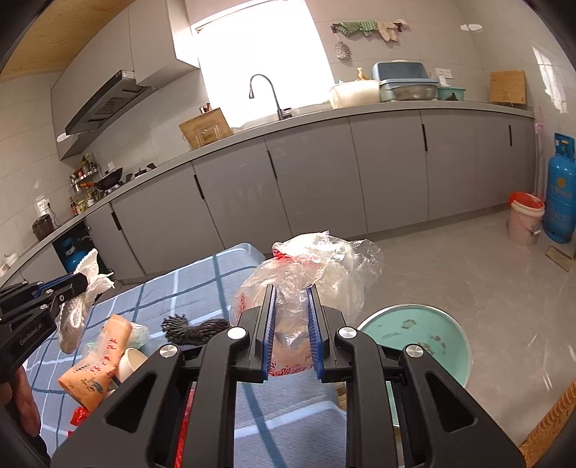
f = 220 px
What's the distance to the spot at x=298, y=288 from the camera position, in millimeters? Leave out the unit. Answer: 128
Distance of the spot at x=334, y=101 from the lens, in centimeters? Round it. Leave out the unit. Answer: 102
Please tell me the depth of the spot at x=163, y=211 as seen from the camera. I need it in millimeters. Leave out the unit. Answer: 1242
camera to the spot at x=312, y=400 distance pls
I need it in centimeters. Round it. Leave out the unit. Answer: 18
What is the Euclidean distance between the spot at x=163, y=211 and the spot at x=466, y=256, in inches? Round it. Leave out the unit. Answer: 70
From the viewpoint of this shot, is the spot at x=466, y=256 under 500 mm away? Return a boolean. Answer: false
